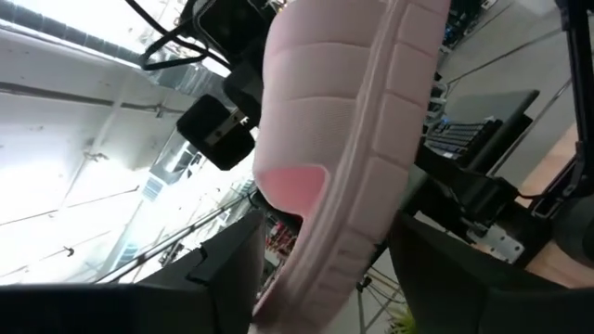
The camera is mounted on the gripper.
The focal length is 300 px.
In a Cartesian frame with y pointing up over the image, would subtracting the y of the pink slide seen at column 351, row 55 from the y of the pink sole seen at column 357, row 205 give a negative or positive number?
negative
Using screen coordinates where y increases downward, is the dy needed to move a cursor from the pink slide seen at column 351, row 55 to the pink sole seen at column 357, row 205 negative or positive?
positive
